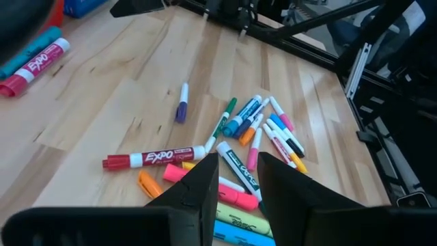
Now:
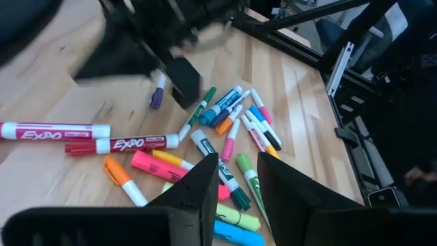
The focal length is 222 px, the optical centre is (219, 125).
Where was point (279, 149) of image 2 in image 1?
[302, 156]
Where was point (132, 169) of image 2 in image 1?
[163, 182]
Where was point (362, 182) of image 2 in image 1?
[390, 186]
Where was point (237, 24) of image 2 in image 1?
[251, 33]
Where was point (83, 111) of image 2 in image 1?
[115, 128]
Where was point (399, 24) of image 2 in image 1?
[416, 18]
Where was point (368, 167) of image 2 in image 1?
[391, 168]
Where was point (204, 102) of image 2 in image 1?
[226, 114]
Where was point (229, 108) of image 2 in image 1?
[251, 117]
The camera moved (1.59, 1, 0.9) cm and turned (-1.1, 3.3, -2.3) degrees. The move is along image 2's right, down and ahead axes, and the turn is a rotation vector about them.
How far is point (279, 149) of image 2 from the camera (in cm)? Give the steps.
Match in image 1: (302, 156)
Lens distortion: small
Without the rotation = (302, 156) rotated by (1.1, -3.3, 2.3) degrees = (286, 154)
Disparity in x = 286 - 279 = 7 px, too small to triangulate
Depth ≈ 37.0 cm
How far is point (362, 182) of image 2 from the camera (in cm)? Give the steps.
Match in image 1: (390, 186)
Lens distortion: small
Without the rotation = (390, 186) rotated by (1.1, -3.3, 2.3) degrees = (367, 185)
Disparity in x = 367 - 362 = 5 px, too small to triangulate
Depth ≈ 42.1 cm
